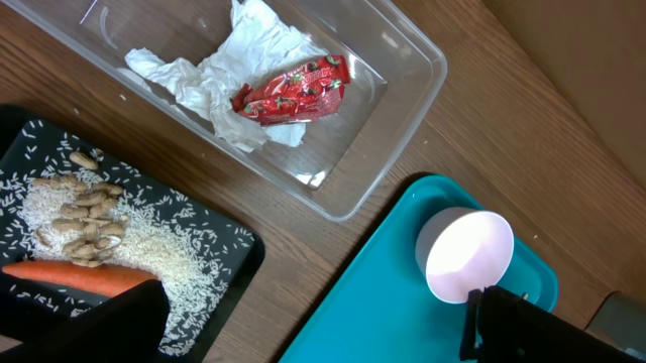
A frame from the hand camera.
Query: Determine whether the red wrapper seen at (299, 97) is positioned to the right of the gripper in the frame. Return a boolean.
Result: false
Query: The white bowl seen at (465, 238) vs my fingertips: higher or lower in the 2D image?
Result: higher
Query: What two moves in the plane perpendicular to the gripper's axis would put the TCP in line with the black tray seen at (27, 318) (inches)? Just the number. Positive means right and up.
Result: (-11.6, -7.5)
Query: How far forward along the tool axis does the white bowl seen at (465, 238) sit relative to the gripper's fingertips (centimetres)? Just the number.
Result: 26.9
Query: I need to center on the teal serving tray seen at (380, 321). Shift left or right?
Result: right
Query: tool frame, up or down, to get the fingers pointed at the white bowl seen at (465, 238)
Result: down
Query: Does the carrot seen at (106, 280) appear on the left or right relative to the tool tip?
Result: left
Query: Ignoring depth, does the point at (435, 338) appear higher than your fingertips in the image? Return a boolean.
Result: false
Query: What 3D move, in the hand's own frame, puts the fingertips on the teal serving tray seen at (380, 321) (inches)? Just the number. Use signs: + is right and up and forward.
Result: (2.8, -10.9, 9.1)
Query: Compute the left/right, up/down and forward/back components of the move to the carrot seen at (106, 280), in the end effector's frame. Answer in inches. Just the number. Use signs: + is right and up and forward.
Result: (-8.5, -6.2, 6.9)
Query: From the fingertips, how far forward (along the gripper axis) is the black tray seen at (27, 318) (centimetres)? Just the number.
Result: 15.8
